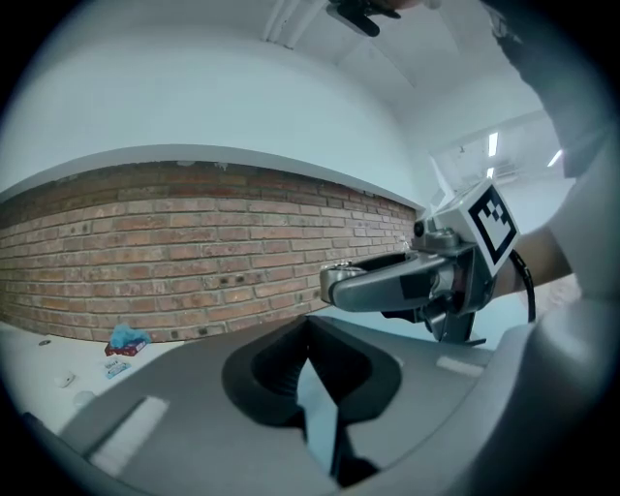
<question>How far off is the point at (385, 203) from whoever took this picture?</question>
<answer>Close to 1081 millimeters.</answer>
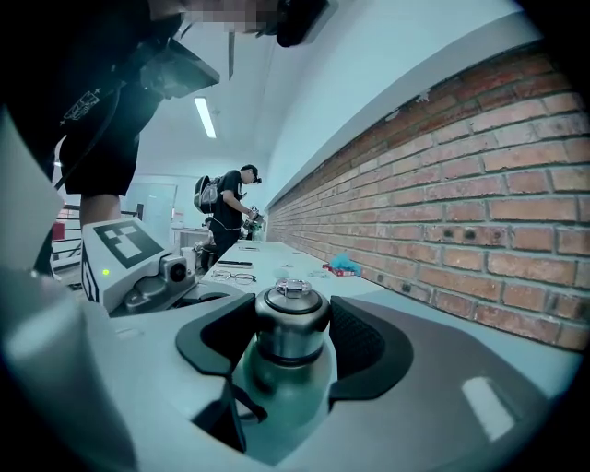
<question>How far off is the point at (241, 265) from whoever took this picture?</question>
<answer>Close to 567 millimeters.</answer>
